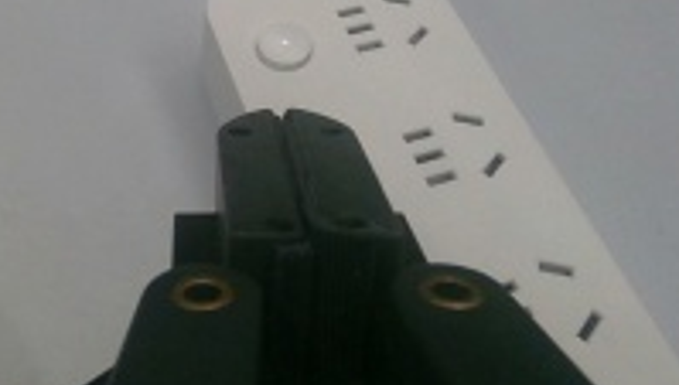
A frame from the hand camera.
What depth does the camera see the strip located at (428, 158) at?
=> approximately 0.186 m
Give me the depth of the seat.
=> No seat in view, so I can't say.
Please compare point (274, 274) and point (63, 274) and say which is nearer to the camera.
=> point (274, 274)
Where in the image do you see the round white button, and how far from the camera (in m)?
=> (281, 42), 0.192 m
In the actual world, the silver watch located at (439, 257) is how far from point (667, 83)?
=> This photo doesn't show any silver watch.
